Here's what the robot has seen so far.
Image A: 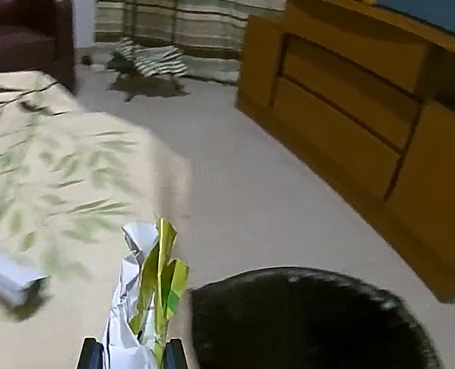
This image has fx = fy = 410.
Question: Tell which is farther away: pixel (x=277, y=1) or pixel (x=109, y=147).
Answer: pixel (x=277, y=1)

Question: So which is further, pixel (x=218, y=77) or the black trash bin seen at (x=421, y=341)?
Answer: pixel (x=218, y=77)

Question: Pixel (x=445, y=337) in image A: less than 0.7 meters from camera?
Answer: no

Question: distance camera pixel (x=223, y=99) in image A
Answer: 2.16 meters

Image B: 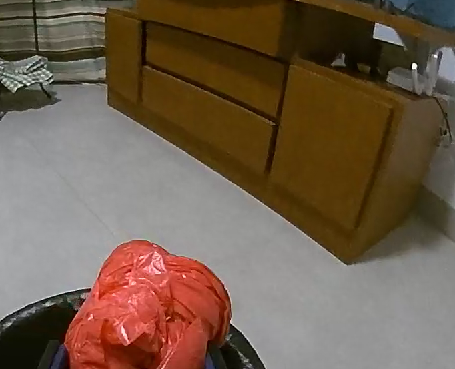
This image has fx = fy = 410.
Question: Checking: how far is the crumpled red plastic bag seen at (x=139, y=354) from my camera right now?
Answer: 0.09 meters

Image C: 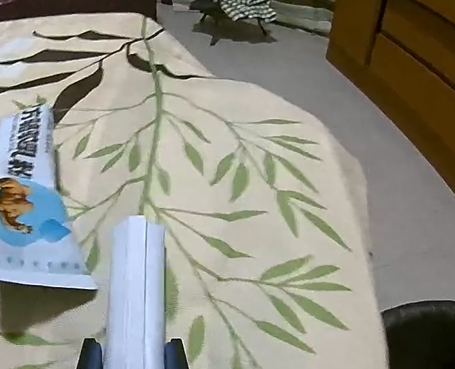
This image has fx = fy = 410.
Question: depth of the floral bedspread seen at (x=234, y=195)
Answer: 0.18 meters

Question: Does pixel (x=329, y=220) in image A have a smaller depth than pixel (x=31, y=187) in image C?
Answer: no

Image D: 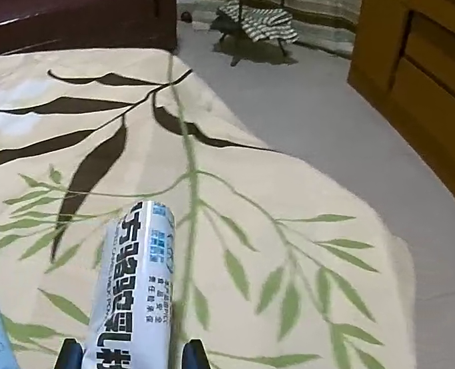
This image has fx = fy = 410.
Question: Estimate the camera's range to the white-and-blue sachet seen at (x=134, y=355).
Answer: 0.10 meters

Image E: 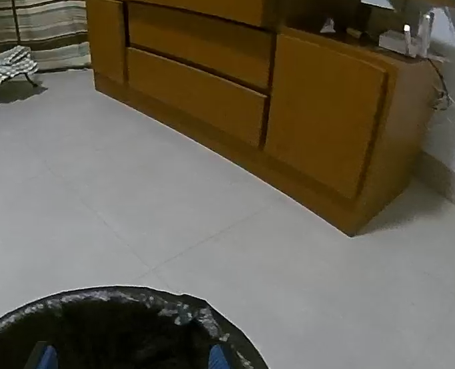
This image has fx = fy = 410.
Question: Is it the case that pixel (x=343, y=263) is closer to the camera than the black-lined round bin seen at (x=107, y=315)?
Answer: no

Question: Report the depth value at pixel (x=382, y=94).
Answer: 0.92 meters

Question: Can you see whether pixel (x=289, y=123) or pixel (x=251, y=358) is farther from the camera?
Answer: pixel (x=289, y=123)

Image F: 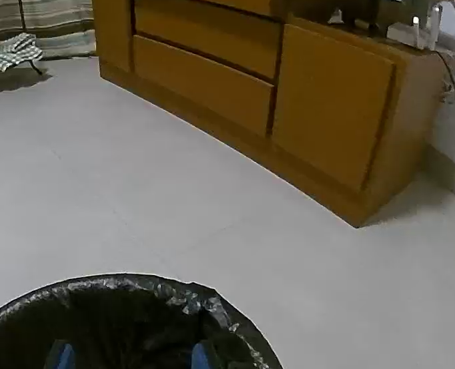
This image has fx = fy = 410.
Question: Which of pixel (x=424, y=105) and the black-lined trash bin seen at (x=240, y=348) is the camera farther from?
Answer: pixel (x=424, y=105)

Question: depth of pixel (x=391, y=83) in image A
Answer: 1.19 meters

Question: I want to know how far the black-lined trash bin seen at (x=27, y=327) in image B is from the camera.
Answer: 0.29 meters

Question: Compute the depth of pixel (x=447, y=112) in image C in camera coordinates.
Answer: 1.21 meters

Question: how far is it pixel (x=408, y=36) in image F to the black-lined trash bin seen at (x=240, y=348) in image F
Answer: 0.99 meters

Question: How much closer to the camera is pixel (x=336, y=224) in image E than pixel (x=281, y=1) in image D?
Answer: 0.74 meters

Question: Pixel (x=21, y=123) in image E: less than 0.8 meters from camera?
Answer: no

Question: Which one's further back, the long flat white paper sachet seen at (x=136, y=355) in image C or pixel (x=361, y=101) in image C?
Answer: pixel (x=361, y=101) in image C

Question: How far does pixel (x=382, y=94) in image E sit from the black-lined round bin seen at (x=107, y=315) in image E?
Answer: 0.85 meters

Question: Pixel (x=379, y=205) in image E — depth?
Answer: 1.21 meters

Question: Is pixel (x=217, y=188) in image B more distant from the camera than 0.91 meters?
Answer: yes

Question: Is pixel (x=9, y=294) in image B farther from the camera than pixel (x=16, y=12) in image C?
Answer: no

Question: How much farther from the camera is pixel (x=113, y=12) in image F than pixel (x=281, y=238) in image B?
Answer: 0.32 meters

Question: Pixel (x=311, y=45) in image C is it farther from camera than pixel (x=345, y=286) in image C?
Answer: yes

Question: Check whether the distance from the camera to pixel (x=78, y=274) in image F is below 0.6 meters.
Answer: no

